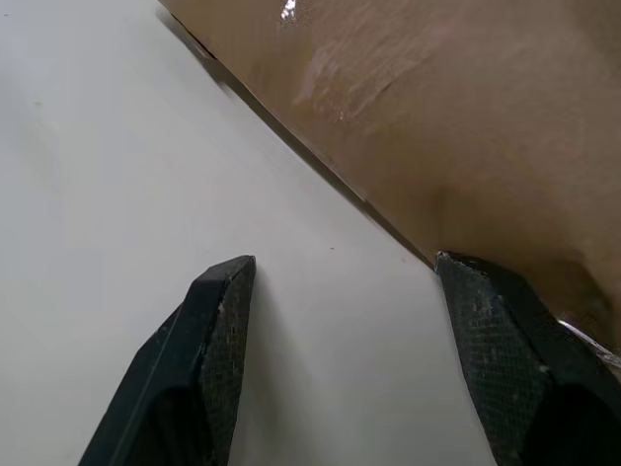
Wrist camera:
| more distant: pixel [506, 401] or pixel [427, 204] | pixel [427, 204] |
| pixel [311, 430] distance to camera | 8.7 cm |
| distance from camera to pixel [468, 271] | 8.2 cm |
| depth of pixel [500, 303] | 7.0 cm |
| pixel [273, 183] distance from viewpoint | 11.9 cm |
| pixel [336, 145] depth (from camera) | 10.2 cm |
